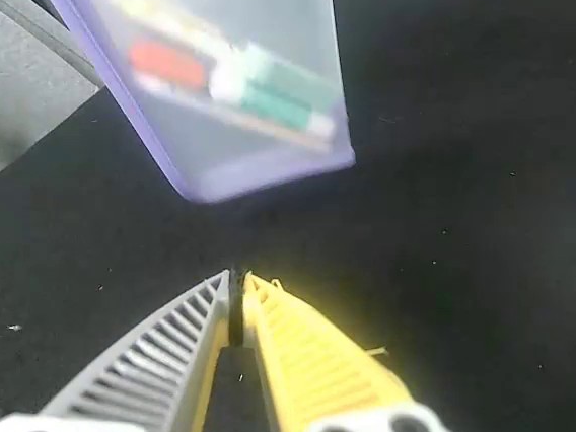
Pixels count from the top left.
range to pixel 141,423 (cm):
7.9
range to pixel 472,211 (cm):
31.9
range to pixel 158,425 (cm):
7.9
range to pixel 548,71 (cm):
36.9
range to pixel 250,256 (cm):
34.9
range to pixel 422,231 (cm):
32.1
